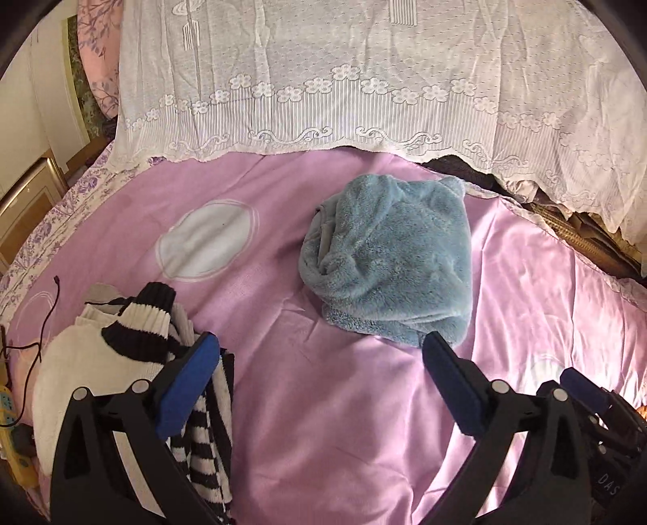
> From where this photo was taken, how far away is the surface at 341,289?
20.6cm
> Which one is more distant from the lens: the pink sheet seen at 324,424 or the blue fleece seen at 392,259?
The blue fleece
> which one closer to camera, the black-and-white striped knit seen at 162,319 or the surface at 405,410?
The black-and-white striped knit seen at 162,319
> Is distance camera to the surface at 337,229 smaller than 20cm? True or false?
False
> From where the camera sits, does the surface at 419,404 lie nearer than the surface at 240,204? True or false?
True
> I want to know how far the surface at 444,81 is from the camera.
33.5cm
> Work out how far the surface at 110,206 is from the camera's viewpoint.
36.9cm
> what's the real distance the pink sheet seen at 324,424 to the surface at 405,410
8.2cm
